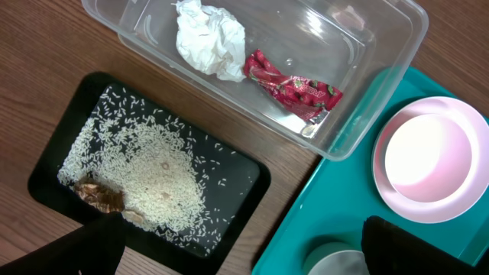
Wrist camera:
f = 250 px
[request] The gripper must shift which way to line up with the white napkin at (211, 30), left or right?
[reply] Left
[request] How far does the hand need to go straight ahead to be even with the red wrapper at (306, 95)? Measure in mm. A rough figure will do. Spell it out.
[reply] Two hundred twenty-eight millimetres
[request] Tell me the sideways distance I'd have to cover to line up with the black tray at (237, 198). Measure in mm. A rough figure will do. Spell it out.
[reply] Left eleven millimetres
